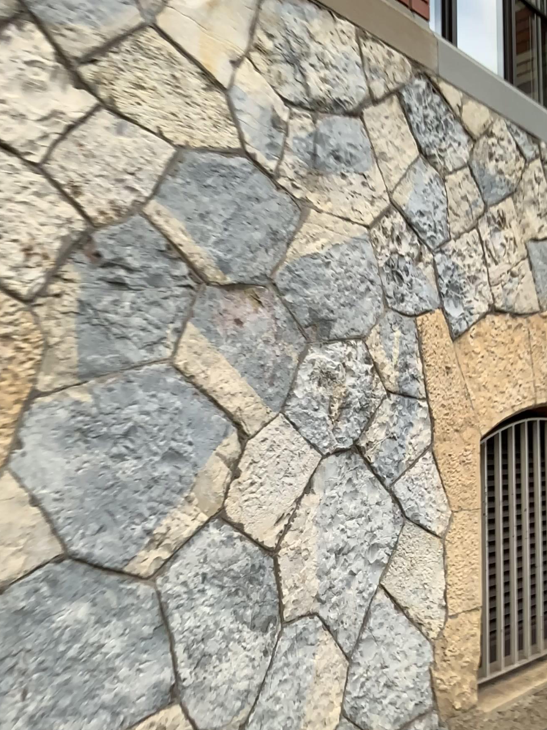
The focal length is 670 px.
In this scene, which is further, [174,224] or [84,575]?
[174,224]

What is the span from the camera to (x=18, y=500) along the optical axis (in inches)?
53.0

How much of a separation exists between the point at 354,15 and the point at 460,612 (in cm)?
208

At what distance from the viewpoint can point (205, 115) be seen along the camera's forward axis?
1716mm

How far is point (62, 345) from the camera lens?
143 cm

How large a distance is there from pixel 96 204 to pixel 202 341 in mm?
419

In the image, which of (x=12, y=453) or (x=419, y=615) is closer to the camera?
(x=12, y=453)

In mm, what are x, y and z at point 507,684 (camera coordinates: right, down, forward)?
(906, 1238, 2606)

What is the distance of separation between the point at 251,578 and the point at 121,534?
0.41 m

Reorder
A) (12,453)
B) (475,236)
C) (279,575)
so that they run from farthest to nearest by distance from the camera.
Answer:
(475,236) > (279,575) > (12,453)

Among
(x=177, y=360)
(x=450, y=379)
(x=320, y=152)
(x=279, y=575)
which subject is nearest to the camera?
(x=177, y=360)

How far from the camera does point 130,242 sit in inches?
61.2

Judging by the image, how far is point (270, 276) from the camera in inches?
72.9

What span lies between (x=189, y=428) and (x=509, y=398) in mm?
1563

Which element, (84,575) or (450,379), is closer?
(84,575)

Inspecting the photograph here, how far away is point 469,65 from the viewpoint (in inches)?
106

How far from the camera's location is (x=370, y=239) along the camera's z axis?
84.7 inches

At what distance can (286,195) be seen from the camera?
191 cm

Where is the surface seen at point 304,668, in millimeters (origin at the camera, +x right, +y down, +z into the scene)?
(86, 836, 1853)

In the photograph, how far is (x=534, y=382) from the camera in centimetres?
279

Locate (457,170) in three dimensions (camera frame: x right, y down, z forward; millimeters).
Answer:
(704, -744, 2528)

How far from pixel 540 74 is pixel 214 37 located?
3.00 metres

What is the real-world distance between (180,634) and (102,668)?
20 centimetres
